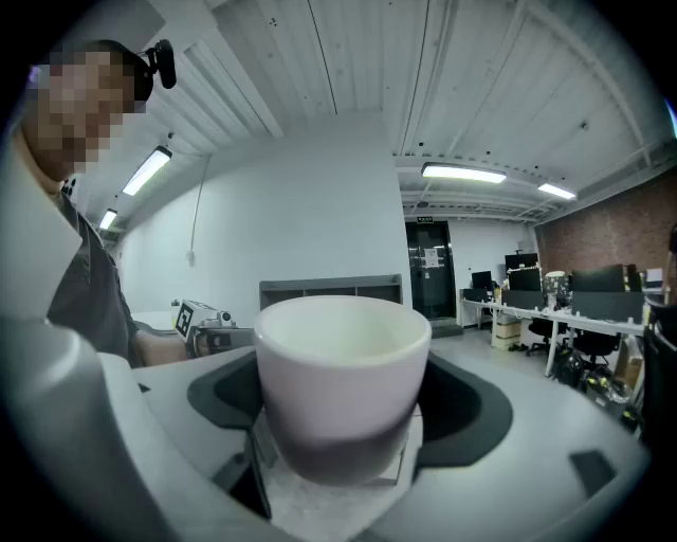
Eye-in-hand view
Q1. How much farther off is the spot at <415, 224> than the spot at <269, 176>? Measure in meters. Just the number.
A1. 2.52

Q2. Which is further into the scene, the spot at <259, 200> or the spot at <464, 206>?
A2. spot at <464, 206>

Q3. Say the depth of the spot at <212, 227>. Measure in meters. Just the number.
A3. 1.29

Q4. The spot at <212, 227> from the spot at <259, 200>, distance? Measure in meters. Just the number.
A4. 0.59

